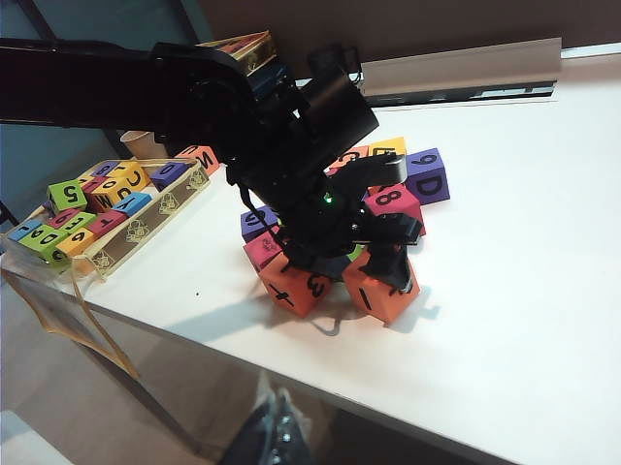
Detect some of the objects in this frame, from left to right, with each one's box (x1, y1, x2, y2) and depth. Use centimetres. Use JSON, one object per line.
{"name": "blue block", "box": [8, 219, 42, 241], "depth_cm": 80.0}
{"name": "green block", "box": [18, 225, 69, 265], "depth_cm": 72.9}
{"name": "green block", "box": [48, 180, 87, 214], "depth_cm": 81.3}
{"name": "yellow block", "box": [56, 228, 97, 257], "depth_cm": 68.6}
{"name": "green block", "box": [61, 212, 96, 234], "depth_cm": 74.8}
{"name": "pink block", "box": [86, 209, 128, 238], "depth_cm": 70.9}
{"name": "purple block", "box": [90, 161, 118, 177], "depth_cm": 92.0}
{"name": "yellow block", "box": [107, 161, 150, 191], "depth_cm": 88.8}
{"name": "blue block", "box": [113, 192, 151, 217], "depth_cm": 73.8}
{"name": "purple block", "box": [149, 162, 190, 191], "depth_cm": 78.9}
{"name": "purple block", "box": [241, 206, 278, 243], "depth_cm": 56.8}

